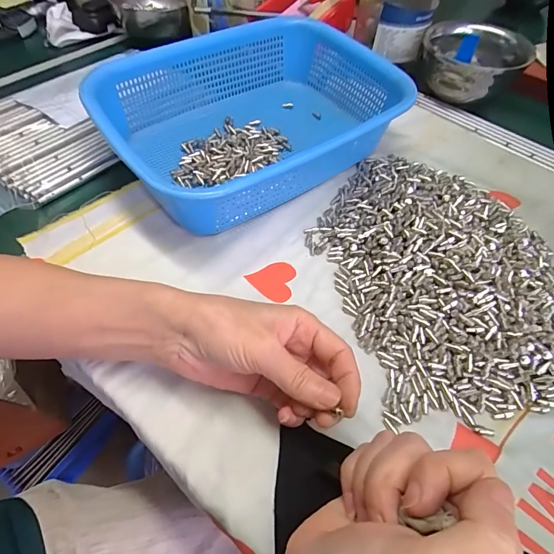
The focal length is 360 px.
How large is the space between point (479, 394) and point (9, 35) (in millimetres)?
758

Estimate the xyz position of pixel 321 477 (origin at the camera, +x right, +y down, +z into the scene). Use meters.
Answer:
(0.026, 0.118, 0.213)

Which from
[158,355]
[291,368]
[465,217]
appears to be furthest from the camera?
[465,217]

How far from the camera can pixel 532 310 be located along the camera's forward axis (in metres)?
0.275

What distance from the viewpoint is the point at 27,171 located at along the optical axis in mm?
354

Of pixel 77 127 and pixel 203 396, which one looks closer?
pixel 203 396

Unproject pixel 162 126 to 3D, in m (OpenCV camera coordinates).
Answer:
(-0.128, -0.169, 0.405)

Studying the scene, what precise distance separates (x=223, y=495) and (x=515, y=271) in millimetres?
275

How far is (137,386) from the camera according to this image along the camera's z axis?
24.9 centimetres

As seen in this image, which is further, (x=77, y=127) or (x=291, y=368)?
(x=77, y=127)

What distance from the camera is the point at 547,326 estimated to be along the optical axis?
270 millimetres

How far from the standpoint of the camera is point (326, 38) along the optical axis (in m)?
0.419

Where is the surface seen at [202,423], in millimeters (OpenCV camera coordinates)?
(-49, 95, 236)

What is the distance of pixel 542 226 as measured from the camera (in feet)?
1.117

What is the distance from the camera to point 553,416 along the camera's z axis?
0.798ft

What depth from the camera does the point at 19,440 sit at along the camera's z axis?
65.2 centimetres

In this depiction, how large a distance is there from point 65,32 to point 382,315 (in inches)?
23.71

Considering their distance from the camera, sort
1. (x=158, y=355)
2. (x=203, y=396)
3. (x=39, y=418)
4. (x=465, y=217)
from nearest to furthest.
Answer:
(x=158, y=355) → (x=203, y=396) → (x=465, y=217) → (x=39, y=418)

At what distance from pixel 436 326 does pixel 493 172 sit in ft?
0.725

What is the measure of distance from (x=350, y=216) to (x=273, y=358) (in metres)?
0.187

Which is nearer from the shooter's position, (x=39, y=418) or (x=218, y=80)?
(x=218, y=80)

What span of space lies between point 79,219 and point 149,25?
341mm

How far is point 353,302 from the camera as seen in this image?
0.953 feet
